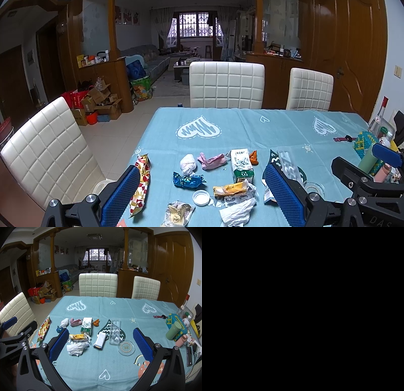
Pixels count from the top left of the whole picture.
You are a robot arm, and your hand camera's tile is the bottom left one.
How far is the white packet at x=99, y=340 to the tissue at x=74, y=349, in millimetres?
A straight line from the white packet at x=99, y=340 to the tissue at x=74, y=349 would be 119 millimetres long.

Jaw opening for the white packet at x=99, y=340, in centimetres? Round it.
From the image, the width of the white packet at x=99, y=340 is estimated at 4 centimetres.

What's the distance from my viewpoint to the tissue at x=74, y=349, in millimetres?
The estimated depth of the tissue at x=74, y=349 from the camera is 281 millimetres.

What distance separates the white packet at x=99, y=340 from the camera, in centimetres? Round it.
The distance from the camera to the white packet at x=99, y=340 is 33 centimetres.

